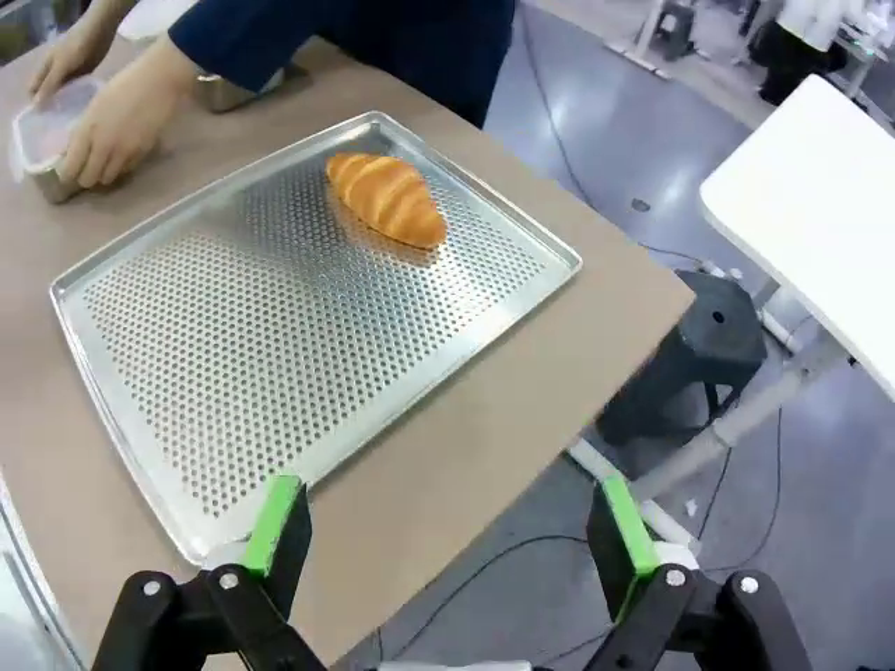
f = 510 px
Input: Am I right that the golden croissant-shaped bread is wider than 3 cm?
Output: Yes
